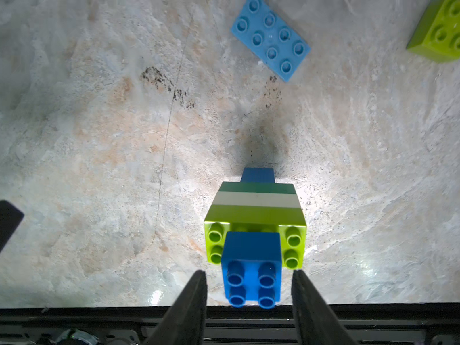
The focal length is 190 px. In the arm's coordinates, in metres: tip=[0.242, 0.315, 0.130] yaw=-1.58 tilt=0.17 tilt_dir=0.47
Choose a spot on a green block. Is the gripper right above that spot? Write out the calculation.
Green block: at (254, 209)
Spot straight below the gripper: (248, 271)
Error right in the picture ≈ 0.001 m
Error up in the picture ≈ 0.013 m
Picture right, in the arm's axes = (cos(yaw), sin(yaw)) = (cos(-1.58), sin(-1.58)) = (-0.009, -1.000)
Picture up, in the arm's axes = (-sin(yaw), cos(yaw)) = (1.000, -0.009)
Move = error right × picture right + error up × picture up = 0.001 × (-0.009, -1.000) + 0.013 × (1.000, -0.009) = (0.013, -0.001) m
Goal = tip + move = (0.242, 0.315) + (0.013, -0.001) = (0.255, 0.314) m
Distance to move = √(0.013² + (-0.001)²) = 0.013 m
Lined up (within 0.02 m)? 0.013 < 0.02, so yes
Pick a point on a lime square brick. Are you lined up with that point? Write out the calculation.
Lime square brick: at (446, 31)
Spot straight below the gripper: (248, 271)
Error right in the picture ≈ 0.141 m
Error up in the picture ≈ 0.125 m
Picture right, in the arm's axes = (cos(yaw), sin(yaw)) = (cos(-1.58), sin(-1.58)) = (-0.009, -1.000)
Picture up, in the arm's axes = (-sin(yaw), cos(yaw)) = (1.000, -0.009)
Move = error right × picture right + error up × picture up = 0.141 × (-0.009, -1.000) + 0.125 × (1.000, -0.009) = (0.124, -0.142) m
Goal = tip + move = (0.242, 0.315) + (0.124, -0.142) = (0.366, 0.173) m
Distance to move = √(0.124² + (-0.142)²) = 0.189 m
Lined up (within 0.02 m)? 0.189 ≥ 0.02, so no
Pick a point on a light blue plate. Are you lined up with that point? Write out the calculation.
Light blue plate: at (270, 38)
Spot straight below the gripper: (248, 271)
Error right in the picture ≈ 0.010 m
Error up in the picture ≈ 0.125 m
Picture right, in the arm's axes = (cos(yaw), sin(yaw)) = (cos(-1.58), sin(-1.58)) = (-0.009, -1.000)
Picture up, in the arm's axes = (-sin(yaw), cos(yaw)) = (1.000, -0.009)
Move = error right × picture right + error up × picture up = 0.010 × (-0.009, -1.000) + 0.125 × (1.000, -0.009) = (0.125, -0.011) m
Goal = tip + move = (0.242, 0.315) + (0.125, -0.011) = (0.367, 0.304) m
Distance to move = √(0.125² + (-0.011)²) = 0.125 m
Lined up (within 0.02 m)? 0.125 ≥ 0.02, so no
